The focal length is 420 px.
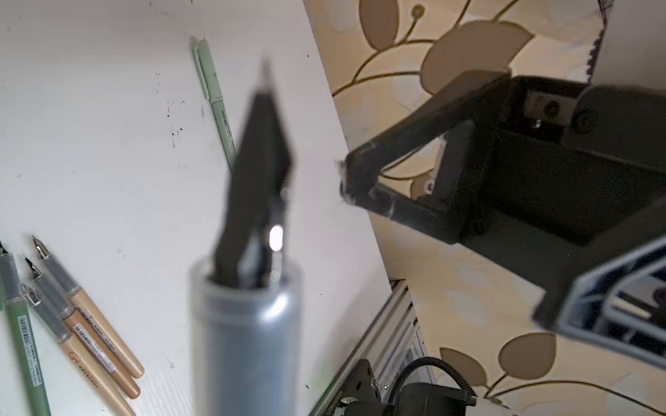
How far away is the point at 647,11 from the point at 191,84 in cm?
34.7

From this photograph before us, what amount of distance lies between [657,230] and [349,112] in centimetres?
65.0

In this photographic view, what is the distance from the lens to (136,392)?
0.903ft

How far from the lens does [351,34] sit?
0.702m

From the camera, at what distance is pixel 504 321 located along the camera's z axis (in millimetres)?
731

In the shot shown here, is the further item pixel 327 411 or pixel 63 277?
pixel 327 411

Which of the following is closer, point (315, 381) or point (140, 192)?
point (140, 192)

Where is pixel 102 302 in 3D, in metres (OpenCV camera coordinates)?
(-0.173, 0.066, 0.277)

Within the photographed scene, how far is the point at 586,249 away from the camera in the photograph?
0.340ft

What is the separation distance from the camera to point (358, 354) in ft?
1.913

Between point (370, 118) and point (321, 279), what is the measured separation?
296 mm

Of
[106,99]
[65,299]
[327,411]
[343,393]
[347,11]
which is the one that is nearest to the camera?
[65,299]

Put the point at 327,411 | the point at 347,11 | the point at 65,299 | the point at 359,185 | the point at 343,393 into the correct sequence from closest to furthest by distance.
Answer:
the point at 359,185 < the point at 65,299 < the point at 327,411 < the point at 343,393 < the point at 347,11

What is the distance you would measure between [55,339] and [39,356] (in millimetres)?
14

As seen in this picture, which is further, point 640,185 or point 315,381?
point 315,381

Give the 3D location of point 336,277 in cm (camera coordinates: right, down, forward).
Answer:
(-0.1, 9.2, 57.3)

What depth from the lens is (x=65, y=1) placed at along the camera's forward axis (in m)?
0.307

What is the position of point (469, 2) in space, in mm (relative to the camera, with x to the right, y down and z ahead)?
(164, -244, 635)

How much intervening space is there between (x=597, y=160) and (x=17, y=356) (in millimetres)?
308

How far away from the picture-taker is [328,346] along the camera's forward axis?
1.715 feet

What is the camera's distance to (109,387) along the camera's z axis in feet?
0.844

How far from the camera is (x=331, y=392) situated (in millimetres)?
503

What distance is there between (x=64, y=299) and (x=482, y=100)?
0.263 meters
